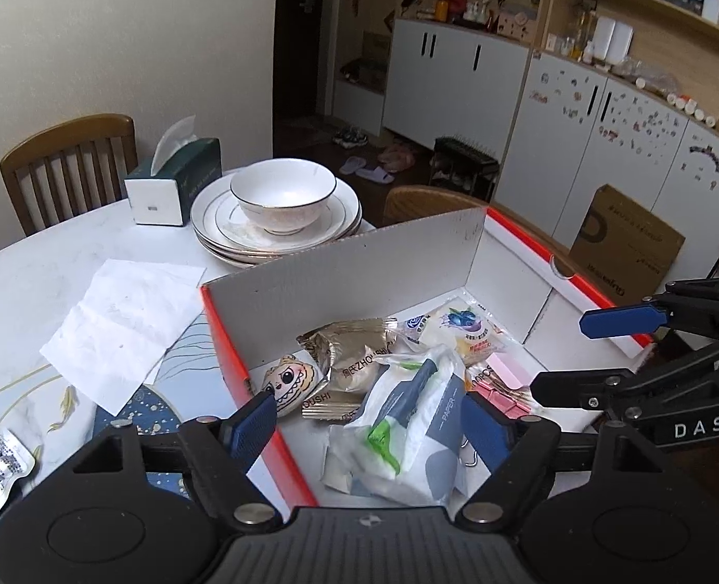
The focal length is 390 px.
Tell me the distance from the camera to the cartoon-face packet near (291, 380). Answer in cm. around 28 centimetres
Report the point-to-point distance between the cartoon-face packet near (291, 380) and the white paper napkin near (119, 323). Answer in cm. around 21 centimetres
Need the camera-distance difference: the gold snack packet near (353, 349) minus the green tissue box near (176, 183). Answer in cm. around -14 centimetres
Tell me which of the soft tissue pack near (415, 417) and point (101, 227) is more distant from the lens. point (101, 227)
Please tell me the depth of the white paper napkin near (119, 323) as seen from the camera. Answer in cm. around 35 centimetres
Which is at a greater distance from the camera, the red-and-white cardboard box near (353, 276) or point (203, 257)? point (203, 257)
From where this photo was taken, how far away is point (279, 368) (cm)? around 29 centimetres
